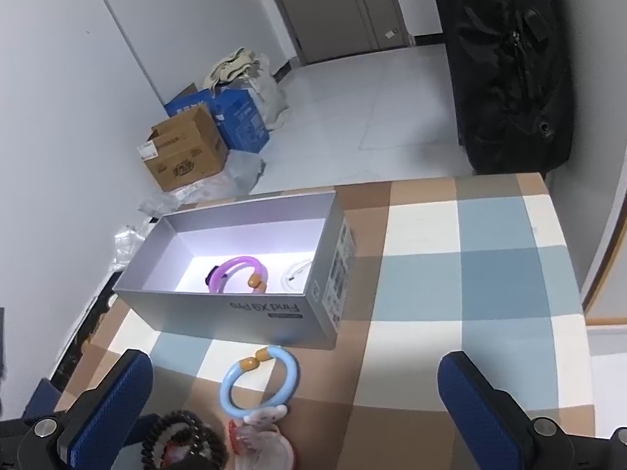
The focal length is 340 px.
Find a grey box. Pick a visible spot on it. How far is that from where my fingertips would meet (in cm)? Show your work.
Where the fingertips would meet: at (300, 348), depth ≈ 12.9 cm
Grey box: at (292, 230), depth ≈ 28.4 cm
Forward = object depth − fingertip depth = 28.4 − 12.9 = 15.5 cm
Right of the fingertips ≈ -0.5 cm
Down from the fingertips ≈ -5.6 cm
Total distance = √(forward² + right² + down²) = √(15.5² + (-0.5)² + (-5.6)²) = 16.5 cm
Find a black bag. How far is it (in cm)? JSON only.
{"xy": [498, 7], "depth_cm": 24.9}
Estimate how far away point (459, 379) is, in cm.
8.7
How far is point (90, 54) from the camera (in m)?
0.91
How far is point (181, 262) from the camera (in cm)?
33.8
